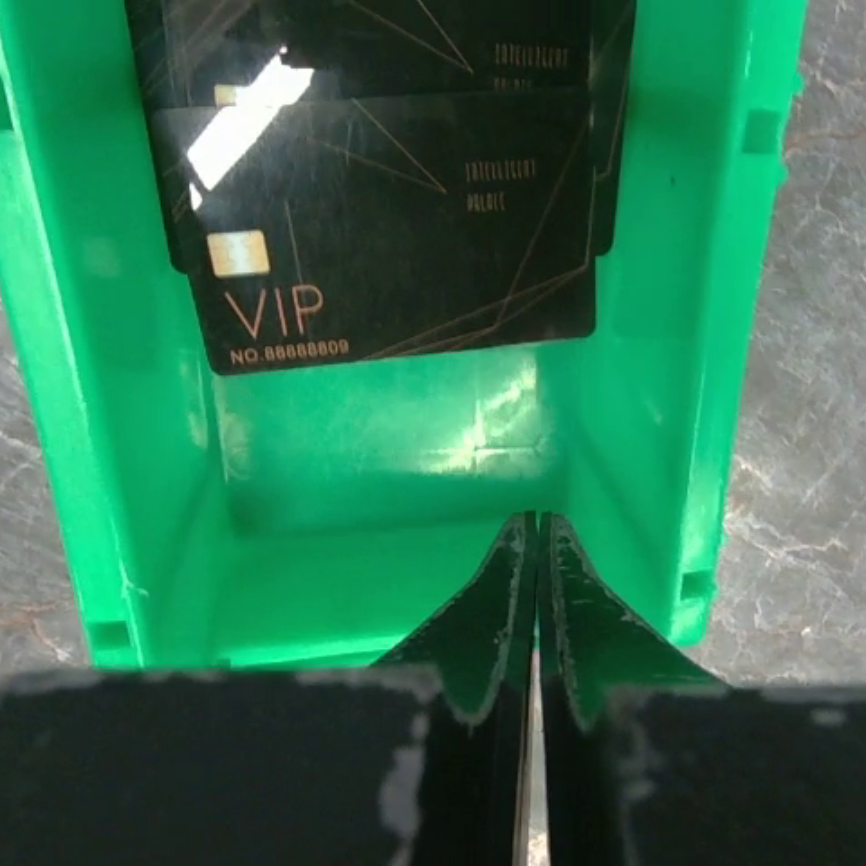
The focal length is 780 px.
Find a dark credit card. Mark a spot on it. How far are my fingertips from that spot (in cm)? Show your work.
Where the fingertips would meet: pixel (537, 533), depth: about 14.9 cm
Dark credit card: pixel (379, 217), depth: about 16.0 cm
Forward = object depth - fingertip depth = 16.0 - 14.9 = 1.1 cm
Right of the fingertips: about -3.2 cm
Down from the fingertips: about -6.3 cm
Straight-line distance = sqrt(forward^2 + right^2 + down^2) = sqrt(1.1^2 + (-3.2)^2 + (-6.3)^2) = 7.2 cm
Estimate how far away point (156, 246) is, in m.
0.150
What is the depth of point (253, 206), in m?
0.153
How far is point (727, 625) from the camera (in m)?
0.278
